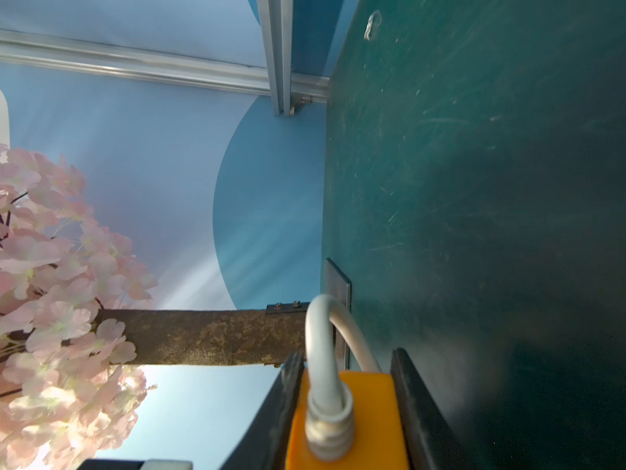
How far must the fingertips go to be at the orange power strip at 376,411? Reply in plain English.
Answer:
Straight-line range from the fingertips to the orange power strip at 376,411: 2.4 cm.
